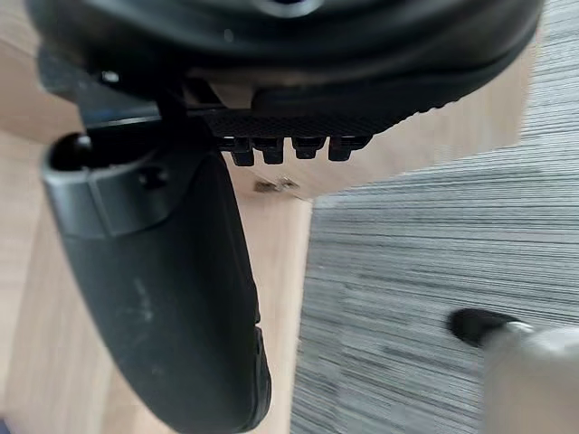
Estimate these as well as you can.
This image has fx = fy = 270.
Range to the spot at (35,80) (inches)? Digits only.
11.1
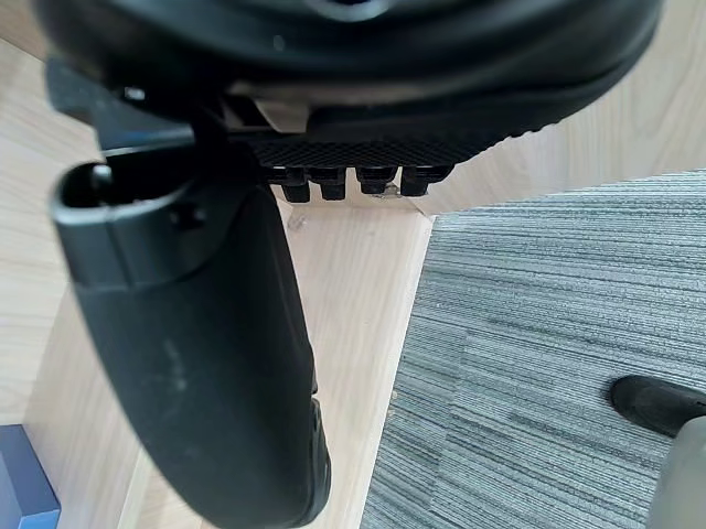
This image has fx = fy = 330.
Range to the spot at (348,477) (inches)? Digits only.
24.0
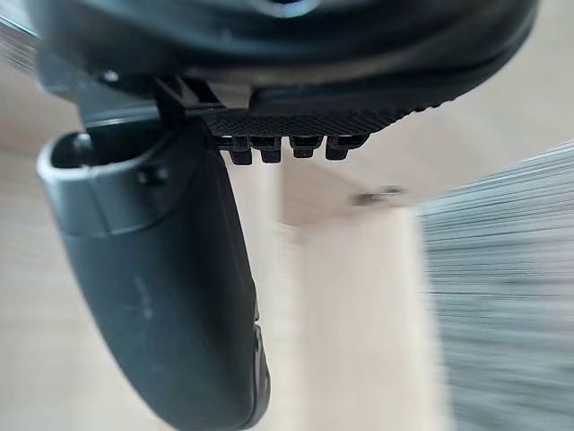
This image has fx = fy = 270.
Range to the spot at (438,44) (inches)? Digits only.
1.8
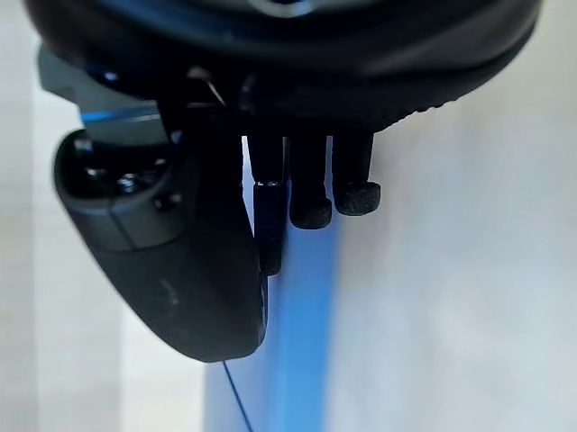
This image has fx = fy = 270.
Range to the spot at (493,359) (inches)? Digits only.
3.9
